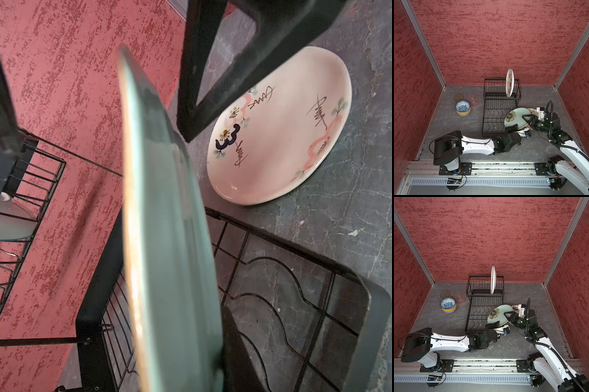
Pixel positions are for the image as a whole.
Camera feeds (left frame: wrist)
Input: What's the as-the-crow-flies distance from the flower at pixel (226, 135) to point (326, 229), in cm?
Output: 20.0cm.
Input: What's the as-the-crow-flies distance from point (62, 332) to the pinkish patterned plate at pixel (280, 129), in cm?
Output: 70.8cm.
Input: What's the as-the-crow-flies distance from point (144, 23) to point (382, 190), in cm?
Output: 64.8cm.
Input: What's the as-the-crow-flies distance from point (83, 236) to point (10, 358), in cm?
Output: 31.5cm.
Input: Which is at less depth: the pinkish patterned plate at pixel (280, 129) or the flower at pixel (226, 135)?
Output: The pinkish patterned plate.
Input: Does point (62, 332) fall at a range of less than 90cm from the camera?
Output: Yes.
